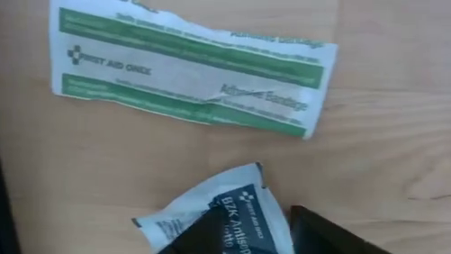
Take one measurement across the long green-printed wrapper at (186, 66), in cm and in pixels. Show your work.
Physical span ≈ 9.2 cm
Edges: (48, 38), (325, 94)
Span in pixels = √((325 − 48)² + (94 − 38)²) = 283 px
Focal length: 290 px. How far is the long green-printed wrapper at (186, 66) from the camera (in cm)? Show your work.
Depth = focal length × physical span / span in pixels = 290 × 9.2 / 283 = 9.4 cm
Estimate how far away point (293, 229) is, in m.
0.101
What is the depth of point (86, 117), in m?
0.104
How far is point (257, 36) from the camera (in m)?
0.089
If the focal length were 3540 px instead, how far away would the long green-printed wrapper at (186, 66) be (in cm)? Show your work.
Depth = focal length × physical span / span in pixels = 3540 × 9.2 / 283 = 115.1 cm
